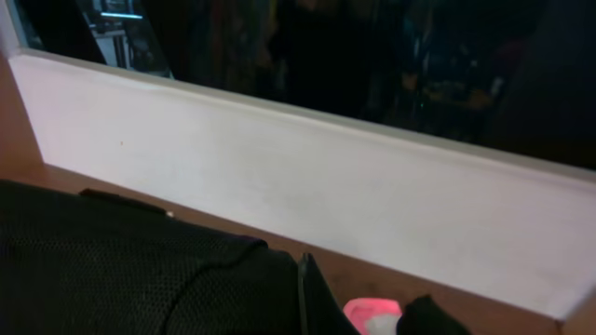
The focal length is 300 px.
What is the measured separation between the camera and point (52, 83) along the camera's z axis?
34.03 inches

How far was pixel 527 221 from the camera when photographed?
0.663 meters

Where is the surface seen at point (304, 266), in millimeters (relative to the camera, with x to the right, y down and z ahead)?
(2, 27, 81)

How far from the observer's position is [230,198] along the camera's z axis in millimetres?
877

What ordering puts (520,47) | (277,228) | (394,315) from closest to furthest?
(520,47)
(394,315)
(277,228)

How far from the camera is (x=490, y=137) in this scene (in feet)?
2.139

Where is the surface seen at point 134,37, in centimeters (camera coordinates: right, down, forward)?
(-41.6, -33.2, 77.7)

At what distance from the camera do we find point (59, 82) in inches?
33.70

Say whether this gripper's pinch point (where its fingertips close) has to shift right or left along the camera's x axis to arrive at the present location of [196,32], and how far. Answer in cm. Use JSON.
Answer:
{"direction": "left", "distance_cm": 23.6}

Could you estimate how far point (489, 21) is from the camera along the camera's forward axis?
563 mm

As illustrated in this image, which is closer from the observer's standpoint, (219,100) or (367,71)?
(367,71)

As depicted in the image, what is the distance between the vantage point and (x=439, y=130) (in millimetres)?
676

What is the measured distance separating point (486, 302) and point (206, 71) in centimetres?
93.2

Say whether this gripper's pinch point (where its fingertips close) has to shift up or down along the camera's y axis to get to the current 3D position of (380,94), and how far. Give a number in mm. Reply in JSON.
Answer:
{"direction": "up", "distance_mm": 195}

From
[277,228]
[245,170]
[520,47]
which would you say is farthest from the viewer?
[277,228]

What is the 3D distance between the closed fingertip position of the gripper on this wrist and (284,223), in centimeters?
78.0

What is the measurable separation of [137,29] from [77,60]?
0.764 ft

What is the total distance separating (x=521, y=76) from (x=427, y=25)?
208 millimetres

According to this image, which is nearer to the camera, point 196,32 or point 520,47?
point 520,47

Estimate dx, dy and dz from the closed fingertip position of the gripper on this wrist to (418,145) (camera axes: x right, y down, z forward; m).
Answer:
(0.269, -0.079, 0.562)

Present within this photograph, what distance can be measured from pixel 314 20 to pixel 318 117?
21.0cm

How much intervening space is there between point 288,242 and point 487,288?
53.5 centimetres

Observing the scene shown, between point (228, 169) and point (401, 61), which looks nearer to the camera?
point (401, 61)

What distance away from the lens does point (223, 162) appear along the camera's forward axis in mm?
822

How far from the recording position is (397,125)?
69.6cm

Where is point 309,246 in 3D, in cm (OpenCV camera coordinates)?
(4.2, 23.0, 86.7)

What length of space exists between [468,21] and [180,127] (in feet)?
2.309
